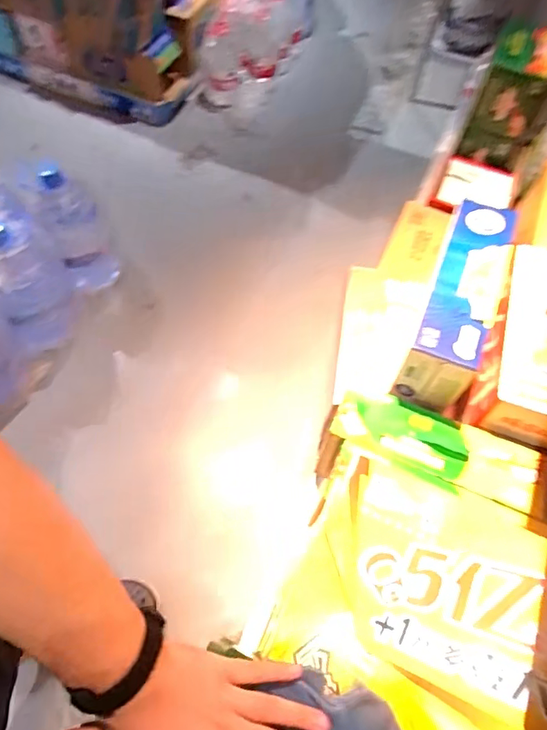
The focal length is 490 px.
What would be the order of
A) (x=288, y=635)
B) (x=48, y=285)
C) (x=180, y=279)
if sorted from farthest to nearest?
(x=180, y=279)
(x=48, y=285)
(x=288, y=635)

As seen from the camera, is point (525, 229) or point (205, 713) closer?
point (205, 713)

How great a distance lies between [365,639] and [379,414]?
48.6cm

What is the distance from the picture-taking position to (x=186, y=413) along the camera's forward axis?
73.34 inches

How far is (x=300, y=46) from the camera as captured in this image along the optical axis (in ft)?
8.201

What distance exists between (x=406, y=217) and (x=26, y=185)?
118.1cm

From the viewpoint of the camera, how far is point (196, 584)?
1.557m

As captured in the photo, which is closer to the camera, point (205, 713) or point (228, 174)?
point (205, 713)

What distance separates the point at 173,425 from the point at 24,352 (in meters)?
0.564

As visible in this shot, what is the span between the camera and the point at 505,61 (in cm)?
153.1

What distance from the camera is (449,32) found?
2377mm

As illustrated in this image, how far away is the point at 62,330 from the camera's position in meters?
1.640

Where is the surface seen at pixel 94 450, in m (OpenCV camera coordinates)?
(-0.619, 0.296, 1.704)

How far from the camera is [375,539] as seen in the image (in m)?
0.609

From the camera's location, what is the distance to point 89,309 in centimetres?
175.8

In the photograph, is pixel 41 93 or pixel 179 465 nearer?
pixel 179 465

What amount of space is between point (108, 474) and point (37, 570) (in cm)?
143.4

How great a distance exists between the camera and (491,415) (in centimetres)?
96.2

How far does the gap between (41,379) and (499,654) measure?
60.41 inches

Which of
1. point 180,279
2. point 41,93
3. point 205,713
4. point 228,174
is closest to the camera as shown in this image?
point 205,713

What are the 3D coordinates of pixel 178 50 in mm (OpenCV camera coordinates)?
(-417, -1389, 2176)

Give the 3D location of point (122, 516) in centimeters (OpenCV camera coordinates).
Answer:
(-50.1, 50.3, 164.0)

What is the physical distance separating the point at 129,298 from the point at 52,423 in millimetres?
522
